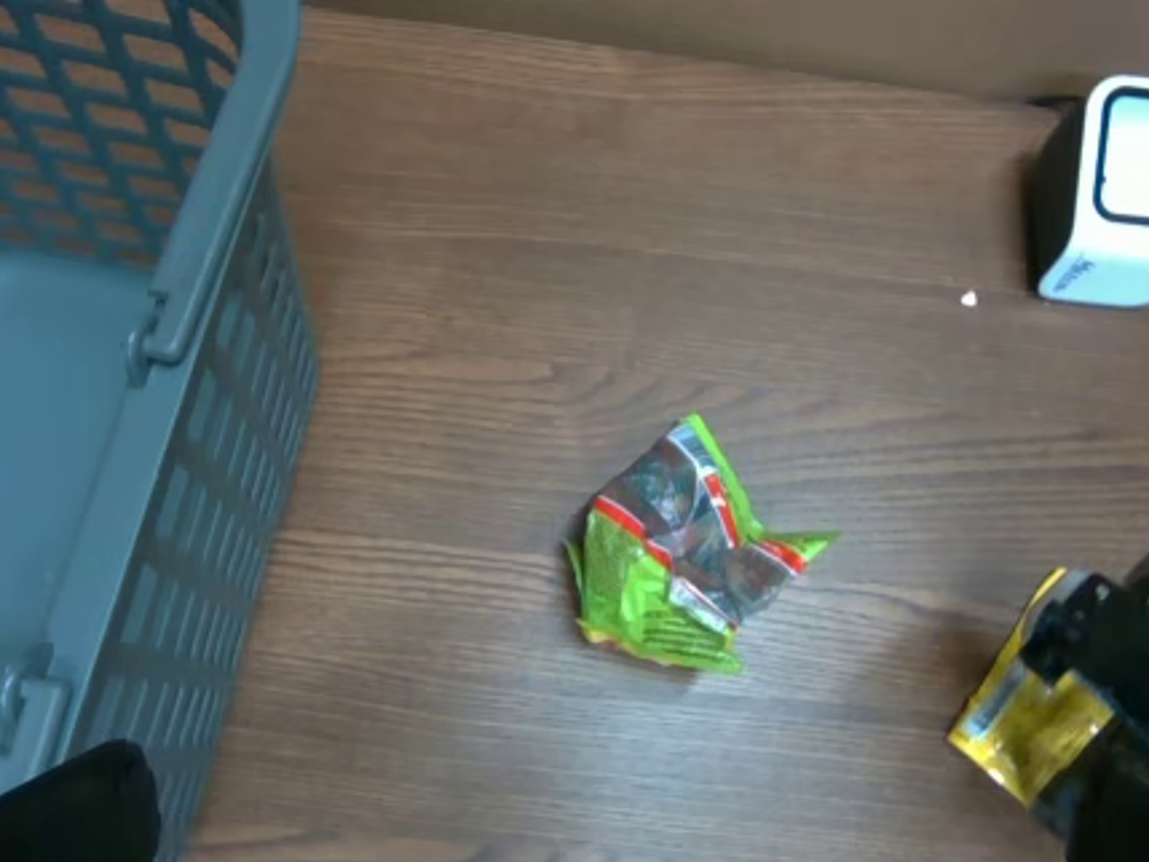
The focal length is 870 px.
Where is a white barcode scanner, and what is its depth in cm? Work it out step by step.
Position in the image: (1123, 172)
Endpoints: (1109, 303), (1132, 77)
Size in the image = √((1132 − 1109)² + (303 − 77)²) = 227 px
Actual size ≈ 14.1 cm
Distance from the camera = focal length × actual size / size in the image = 870 × 14.1 / 227 = 54.0 cm
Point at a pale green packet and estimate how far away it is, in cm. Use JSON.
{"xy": [684, 566], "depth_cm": 48.2}
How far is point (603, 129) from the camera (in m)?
0.608
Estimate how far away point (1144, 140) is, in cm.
54.4
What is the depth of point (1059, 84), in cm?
62.7
